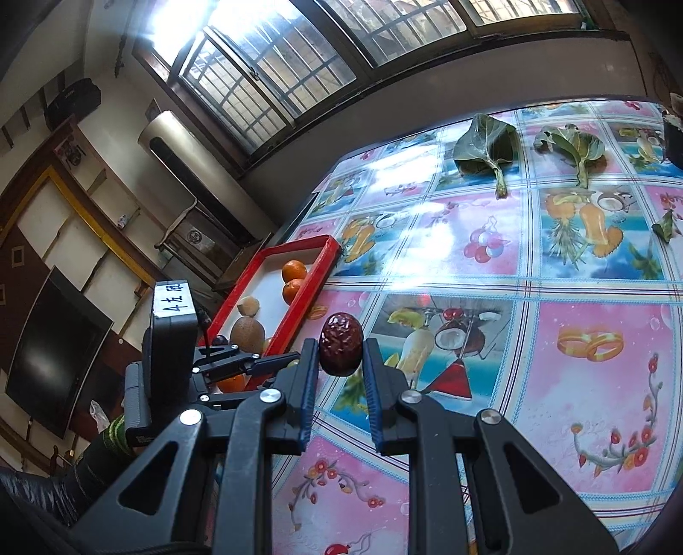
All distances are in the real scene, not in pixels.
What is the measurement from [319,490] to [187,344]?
5.65 inches

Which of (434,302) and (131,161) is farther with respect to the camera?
(131,161)

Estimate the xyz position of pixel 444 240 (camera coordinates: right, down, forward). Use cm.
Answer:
(10.6, -4.1, 24.7)

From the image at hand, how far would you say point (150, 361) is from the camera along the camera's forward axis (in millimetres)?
112

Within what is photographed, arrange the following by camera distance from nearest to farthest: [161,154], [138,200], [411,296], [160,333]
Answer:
[160,333], [411,296], [161,154], [138,200]

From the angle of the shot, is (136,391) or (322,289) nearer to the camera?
(136,391)

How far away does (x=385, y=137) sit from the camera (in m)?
1.158

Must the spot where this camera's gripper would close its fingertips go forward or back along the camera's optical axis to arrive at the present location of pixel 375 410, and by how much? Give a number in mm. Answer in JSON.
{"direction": "back", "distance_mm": 55}

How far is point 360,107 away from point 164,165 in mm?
1417

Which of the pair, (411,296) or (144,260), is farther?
(144,260)

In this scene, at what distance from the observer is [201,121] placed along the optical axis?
1.571 m

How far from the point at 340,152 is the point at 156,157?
1343 mm

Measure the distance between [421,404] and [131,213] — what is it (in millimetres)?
2181

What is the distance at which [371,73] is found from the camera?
3.270ft

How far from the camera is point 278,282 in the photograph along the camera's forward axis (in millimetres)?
404

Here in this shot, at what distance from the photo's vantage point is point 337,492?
0.144 metres

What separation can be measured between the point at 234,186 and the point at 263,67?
3.004 ft

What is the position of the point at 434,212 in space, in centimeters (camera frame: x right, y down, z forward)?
(11.2, -8.0, 28.5)

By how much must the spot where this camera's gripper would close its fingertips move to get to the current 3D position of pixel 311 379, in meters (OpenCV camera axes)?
(-0.011, -0.001, -0.038)

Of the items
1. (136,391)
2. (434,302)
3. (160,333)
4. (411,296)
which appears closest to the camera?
(160,333)

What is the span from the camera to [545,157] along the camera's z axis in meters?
0.220

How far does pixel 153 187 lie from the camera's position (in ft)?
5.221

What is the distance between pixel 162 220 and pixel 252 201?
0.745m

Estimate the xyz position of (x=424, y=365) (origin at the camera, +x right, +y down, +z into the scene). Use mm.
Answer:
(62, 62, 179)

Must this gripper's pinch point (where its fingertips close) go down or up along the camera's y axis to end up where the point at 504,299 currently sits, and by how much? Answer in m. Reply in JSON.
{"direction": "up", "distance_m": 0.023}

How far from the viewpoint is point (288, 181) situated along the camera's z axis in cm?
172.2

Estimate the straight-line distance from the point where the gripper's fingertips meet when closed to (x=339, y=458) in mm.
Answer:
102
